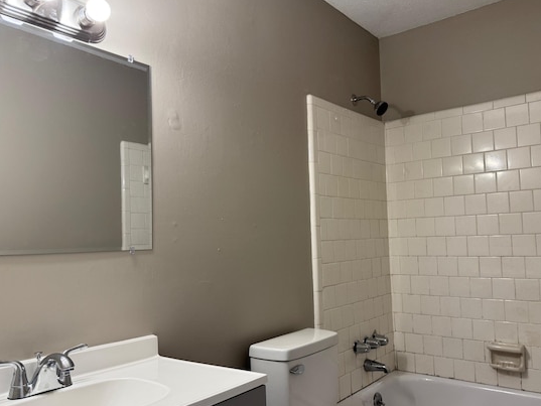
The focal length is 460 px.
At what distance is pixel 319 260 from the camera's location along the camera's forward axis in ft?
7.81

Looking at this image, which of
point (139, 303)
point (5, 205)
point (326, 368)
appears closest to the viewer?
point (5, 205)

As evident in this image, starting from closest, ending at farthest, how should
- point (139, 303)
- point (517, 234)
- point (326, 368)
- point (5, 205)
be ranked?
point (5, 205) → point (139, 303) → point (326, 368) → point (517, 234)

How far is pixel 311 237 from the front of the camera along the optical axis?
7.80ft

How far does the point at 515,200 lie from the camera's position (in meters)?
2.56

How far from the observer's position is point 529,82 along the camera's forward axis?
2.57m

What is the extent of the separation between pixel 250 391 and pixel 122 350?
19.1 inches

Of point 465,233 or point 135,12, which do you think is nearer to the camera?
point 135,12

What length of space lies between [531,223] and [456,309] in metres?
0.67

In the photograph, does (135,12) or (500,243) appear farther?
(500,243)

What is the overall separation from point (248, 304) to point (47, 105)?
42.8 inches

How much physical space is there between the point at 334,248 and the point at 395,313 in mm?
831

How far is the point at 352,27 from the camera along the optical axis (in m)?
2.90

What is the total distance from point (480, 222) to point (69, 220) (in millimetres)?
2250

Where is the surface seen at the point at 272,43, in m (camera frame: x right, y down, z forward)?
(0.01, -0.77, 2.25)

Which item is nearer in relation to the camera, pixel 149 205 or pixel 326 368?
pixel 149 205

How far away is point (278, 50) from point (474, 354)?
2050 mm

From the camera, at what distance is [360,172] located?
110 inches

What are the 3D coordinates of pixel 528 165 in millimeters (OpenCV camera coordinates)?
(1452, -210, 2529)

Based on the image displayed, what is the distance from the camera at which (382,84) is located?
3.15 meters

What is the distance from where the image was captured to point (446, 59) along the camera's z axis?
2.88 metres

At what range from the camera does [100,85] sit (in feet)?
4.98

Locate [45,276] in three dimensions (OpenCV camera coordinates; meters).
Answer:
(-0.64, 0.21, 1.33)
